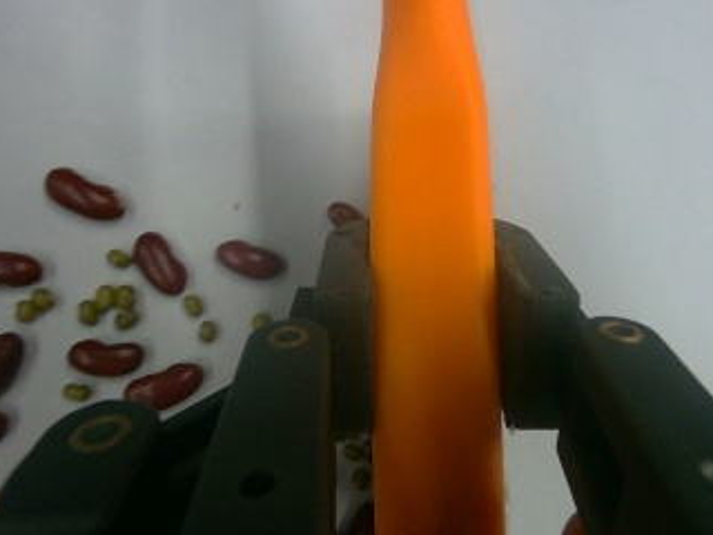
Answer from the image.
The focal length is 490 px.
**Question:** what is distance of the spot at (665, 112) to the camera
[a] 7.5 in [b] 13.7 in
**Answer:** a

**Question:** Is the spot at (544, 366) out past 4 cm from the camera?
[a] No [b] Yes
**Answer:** b

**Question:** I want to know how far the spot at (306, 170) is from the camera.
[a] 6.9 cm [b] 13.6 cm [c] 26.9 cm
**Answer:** b

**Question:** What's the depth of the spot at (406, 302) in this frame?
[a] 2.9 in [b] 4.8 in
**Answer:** a

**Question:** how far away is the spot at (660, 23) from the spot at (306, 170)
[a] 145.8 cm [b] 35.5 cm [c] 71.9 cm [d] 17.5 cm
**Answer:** d

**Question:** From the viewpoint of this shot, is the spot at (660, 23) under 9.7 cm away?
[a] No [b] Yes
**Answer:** a

